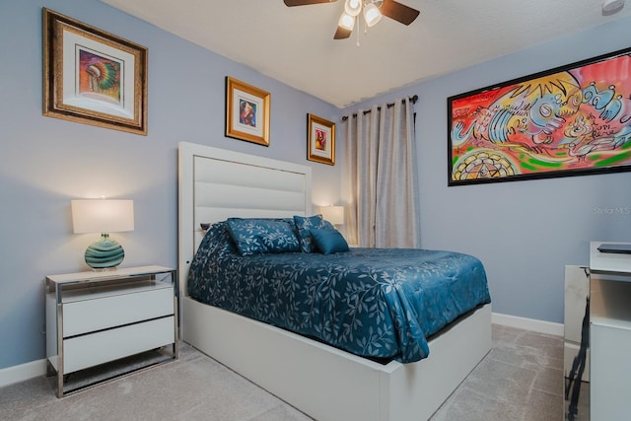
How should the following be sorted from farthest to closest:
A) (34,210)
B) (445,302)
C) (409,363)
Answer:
(34,210) > (445,302) > (409,363)

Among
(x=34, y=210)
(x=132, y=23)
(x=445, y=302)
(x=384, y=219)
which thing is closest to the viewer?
(x=445, y=302)

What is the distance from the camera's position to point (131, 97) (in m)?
2.42

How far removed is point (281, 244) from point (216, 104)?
158 cm

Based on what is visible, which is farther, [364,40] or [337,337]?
[364,40]

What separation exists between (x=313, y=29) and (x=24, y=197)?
242 centimetres

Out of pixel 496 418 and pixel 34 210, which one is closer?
pixel 496 418

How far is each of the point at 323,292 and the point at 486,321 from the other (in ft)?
4.78

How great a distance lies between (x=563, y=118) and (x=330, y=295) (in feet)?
8.90

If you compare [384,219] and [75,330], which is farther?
[384,219]

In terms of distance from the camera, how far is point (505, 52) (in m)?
2.98

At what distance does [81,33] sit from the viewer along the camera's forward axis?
218cm

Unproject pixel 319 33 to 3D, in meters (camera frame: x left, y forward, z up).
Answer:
(-0.04, 2.65, 1.52)

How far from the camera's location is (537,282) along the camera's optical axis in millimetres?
2842

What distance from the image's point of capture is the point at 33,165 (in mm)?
1997

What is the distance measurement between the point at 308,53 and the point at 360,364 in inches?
109

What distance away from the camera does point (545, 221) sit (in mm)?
2801

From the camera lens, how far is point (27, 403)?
1652 millimetres

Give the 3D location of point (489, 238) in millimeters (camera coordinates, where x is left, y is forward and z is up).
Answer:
(-1764, 3125, -280)

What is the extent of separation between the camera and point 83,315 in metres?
1.80

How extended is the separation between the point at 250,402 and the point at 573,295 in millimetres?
2029

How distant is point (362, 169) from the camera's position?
13.5ft

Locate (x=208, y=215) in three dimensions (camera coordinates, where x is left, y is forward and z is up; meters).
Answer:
(0.95, 2.75, -0.04)
